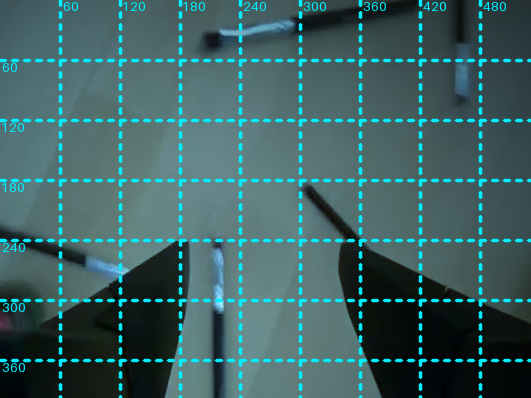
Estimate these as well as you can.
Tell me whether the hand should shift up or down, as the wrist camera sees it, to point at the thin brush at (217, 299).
Down.

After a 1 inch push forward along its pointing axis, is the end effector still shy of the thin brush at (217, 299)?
Yes.

